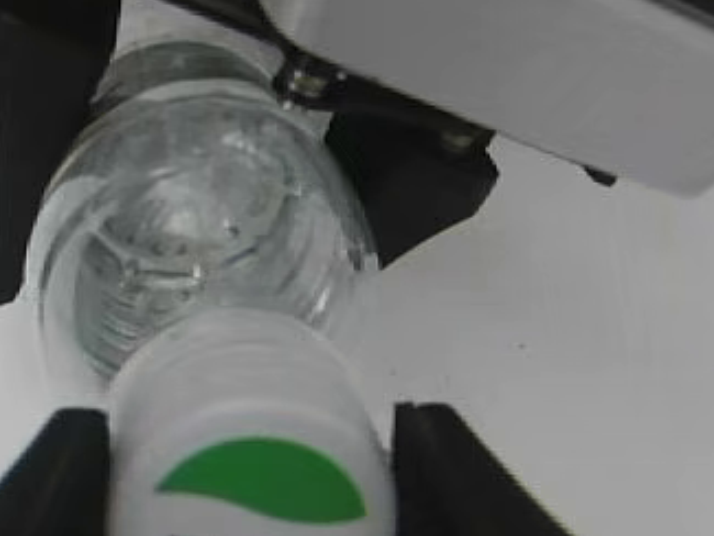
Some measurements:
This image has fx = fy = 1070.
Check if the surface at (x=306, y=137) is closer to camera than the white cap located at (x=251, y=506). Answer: Nope.
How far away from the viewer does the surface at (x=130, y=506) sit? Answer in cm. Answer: 10.6cm.
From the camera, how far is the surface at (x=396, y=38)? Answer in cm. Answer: 12.1cm.
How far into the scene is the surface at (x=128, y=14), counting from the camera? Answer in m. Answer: 0.248m.
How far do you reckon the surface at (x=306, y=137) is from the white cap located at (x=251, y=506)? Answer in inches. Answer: 3.3in.
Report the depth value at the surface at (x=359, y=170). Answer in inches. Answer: 8.4in.
